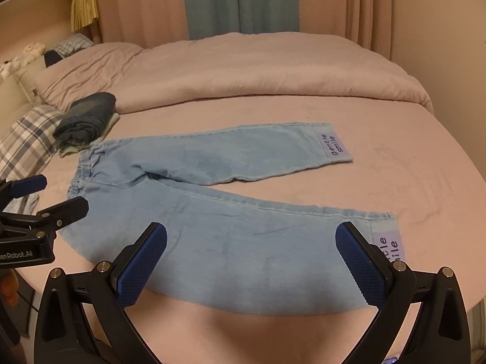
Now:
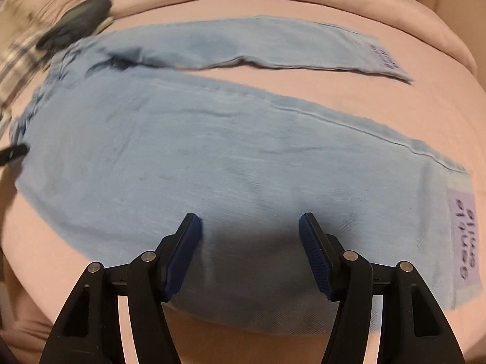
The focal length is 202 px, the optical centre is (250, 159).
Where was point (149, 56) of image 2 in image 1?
[174, 175]
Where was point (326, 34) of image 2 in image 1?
[288, 138]
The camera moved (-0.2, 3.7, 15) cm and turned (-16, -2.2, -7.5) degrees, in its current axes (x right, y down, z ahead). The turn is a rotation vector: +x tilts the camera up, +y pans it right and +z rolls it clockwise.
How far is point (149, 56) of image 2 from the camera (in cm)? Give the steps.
In image 1: (174, 175)
Lens distortion: too large to triangulate
Depth ~ 19.6 cm
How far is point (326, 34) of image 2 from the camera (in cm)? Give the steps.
In image 1: (288, 138)
Lens distortion: too large to triangulate
Depth ~ 23.7 cm
